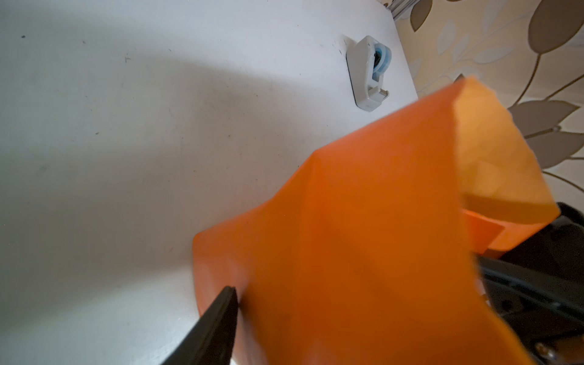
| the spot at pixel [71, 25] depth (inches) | 6.7 |
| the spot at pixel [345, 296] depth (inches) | 2.4 |
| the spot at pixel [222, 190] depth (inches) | 8.3 |
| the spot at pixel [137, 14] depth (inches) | 8.0 |
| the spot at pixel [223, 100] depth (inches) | 9.2 |
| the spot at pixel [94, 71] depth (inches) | 6.8 |
